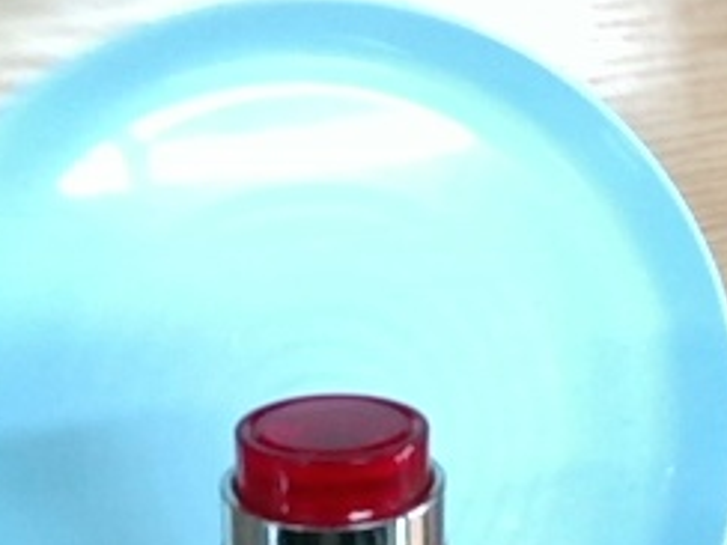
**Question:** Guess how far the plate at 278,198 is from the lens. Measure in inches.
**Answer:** It's 9.6 in away.

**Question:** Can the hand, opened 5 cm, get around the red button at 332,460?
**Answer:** Yes.

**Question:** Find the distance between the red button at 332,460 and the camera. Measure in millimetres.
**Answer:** 131 mm.

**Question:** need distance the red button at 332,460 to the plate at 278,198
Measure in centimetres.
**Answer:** It comes to 12.2 cm.

